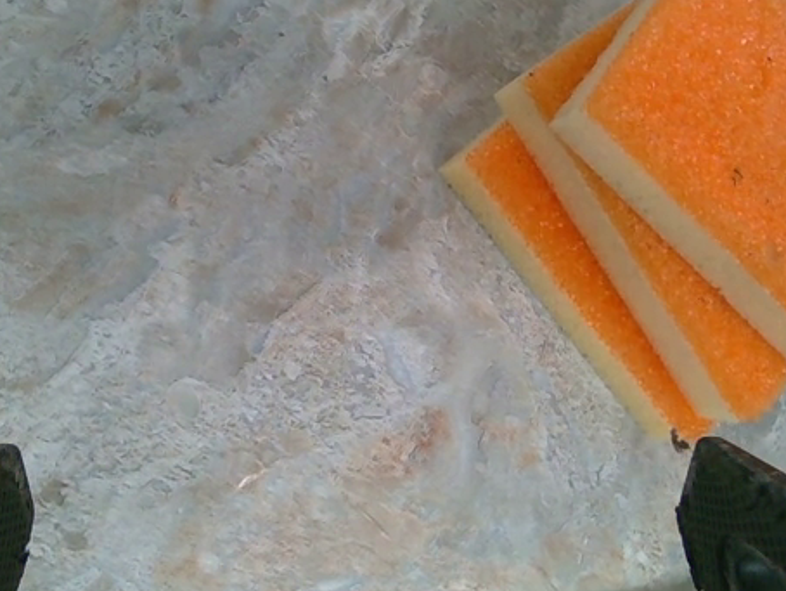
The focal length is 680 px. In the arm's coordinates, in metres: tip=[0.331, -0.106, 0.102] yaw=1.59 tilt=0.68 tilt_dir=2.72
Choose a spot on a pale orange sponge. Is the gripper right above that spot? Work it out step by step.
Pale orange sponge: at (722, 113)
Where the gripper would land: (238, 409)
Offset right in the picture: about 0.107 m
Offset up in the picture: about 0.074 m
Picture right, in the arm's axes = (cos(yaw), sin(yaw)) = (cos(1.59), sin(1.59)) = (-0.019, 1.000)
Picture up, in the arm's axes = (-sin(yaw), cos(yaw)) = (-1.000, -0.019)
Move = offset right * picture right + offset up * picture up = 0.107 * (-0.019, 1.000) + 0.074 * (-1.000, -0.019) = (-0.076, 0.106) m
Target = tip + move = (0.331, -0.106) + (-0.076, 0.106) = (0.255, 0.000) m
Distance to move = sqrt((-0.076)^2 + 0.106^2) = 0.130 m
Lined up (within 0.02 m)? 0.130 >= 0.02, so no
